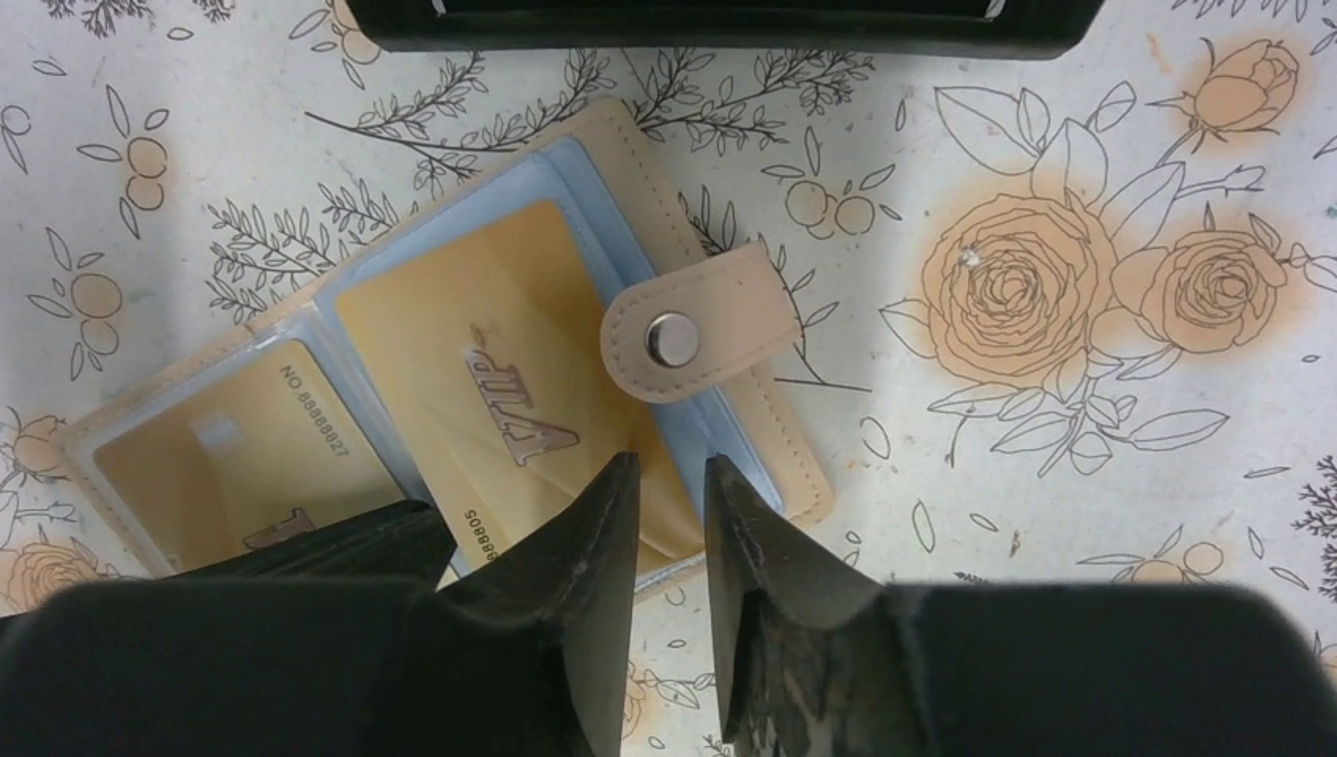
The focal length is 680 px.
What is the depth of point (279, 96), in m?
0.15
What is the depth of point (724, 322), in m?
0.14
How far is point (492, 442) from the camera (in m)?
0.15
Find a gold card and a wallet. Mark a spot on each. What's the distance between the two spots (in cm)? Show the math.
Gold card: pixel (243, 469), depth ≈ 16.1 cm
Wallet: pixel (453, 377), depth ≈ 15.1 cm
Difference across the image ≈ 5.8 cm
Depth difference = 16.1 − 15.1 = 1.0 cm
Distance = √(difference across the image² + depth difference²) = √(5.8² + 1.0²) = 5.9 cm
